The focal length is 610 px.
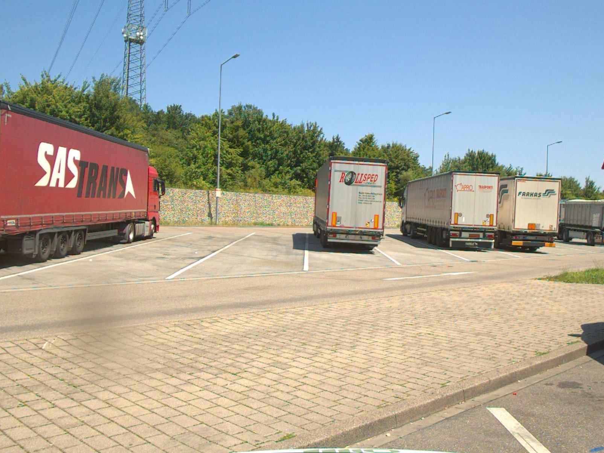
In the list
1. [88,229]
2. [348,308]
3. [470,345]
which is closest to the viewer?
[470,345]

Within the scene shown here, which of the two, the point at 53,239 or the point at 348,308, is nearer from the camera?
the point at 348,308

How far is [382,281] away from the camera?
50.9ft

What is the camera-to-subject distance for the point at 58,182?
1837 centimetres

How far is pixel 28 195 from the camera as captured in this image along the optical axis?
16.5 m

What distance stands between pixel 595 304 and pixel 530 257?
18.3m

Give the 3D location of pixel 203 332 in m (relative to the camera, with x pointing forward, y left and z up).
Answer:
(7.50, 1.21, -1.23)

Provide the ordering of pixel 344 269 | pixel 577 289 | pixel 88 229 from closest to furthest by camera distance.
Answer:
pixel 577 289 → pixel 344 269 → pixel 88 229

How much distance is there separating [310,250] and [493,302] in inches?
656

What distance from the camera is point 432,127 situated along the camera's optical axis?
68454mm

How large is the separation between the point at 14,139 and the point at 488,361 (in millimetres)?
13366

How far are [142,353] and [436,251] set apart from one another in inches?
964

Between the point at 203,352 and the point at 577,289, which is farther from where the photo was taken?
the point at 577,289

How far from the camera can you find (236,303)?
1079 cm

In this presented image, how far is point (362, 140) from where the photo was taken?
7050 cm

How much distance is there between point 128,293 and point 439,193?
82.8 feet

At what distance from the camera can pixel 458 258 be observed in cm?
2644

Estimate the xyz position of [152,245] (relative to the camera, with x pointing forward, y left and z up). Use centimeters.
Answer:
(2578, 628, -75)

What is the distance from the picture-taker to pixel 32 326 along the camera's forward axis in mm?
8229

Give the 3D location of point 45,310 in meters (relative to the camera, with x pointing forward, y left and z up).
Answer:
(9.96, 4.14, -1.30)

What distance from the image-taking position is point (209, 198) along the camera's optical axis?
4857cm

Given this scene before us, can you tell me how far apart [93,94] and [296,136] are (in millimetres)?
21709

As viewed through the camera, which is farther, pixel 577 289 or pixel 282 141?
pixel 282 141
